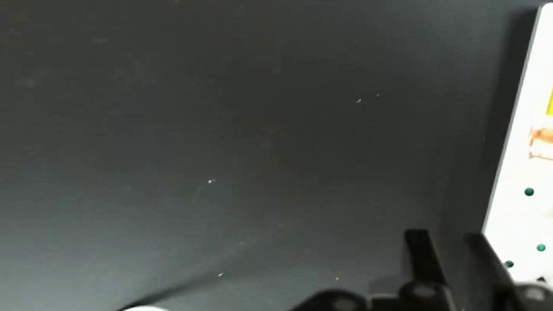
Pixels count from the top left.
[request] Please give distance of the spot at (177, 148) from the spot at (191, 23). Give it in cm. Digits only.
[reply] 7.9
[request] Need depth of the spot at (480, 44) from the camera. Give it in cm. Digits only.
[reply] 29.7
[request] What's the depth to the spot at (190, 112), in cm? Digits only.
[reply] 37.0
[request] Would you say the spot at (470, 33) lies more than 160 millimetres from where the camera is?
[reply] Yes.
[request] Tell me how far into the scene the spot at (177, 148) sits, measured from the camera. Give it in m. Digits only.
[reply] 0.379
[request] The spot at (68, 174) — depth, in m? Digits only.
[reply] 0.414
